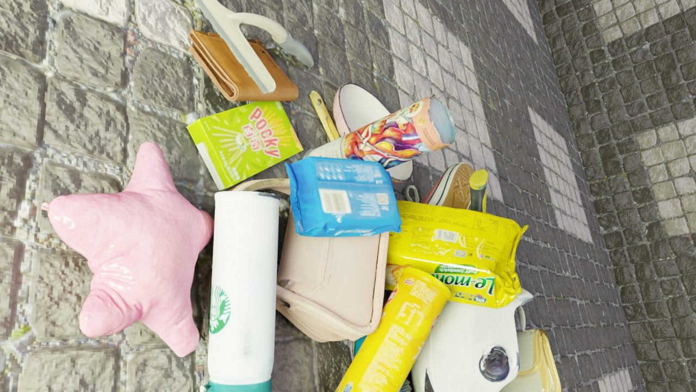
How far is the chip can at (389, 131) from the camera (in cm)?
68.6
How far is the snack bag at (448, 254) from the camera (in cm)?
74.9
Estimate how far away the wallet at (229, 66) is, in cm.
64.4
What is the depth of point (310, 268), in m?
0.58
